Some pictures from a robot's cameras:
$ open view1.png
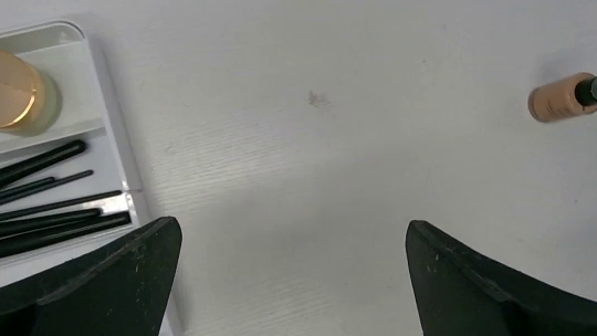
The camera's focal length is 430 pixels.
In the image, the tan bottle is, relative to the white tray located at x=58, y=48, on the right.
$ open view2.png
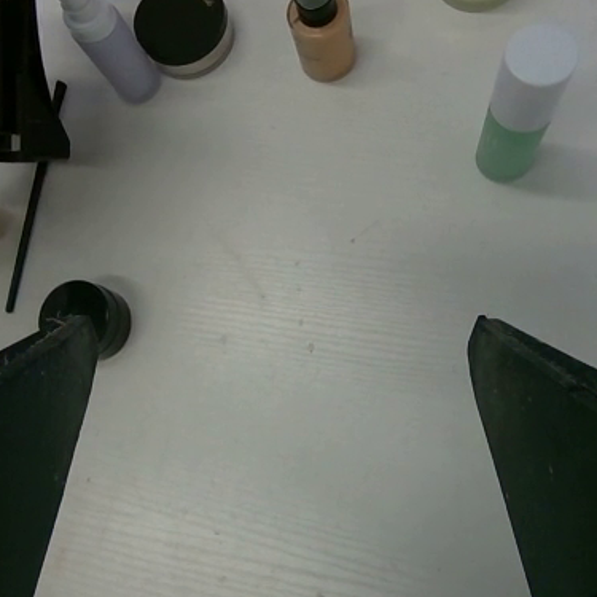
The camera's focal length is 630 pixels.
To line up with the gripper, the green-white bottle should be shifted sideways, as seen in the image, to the left.
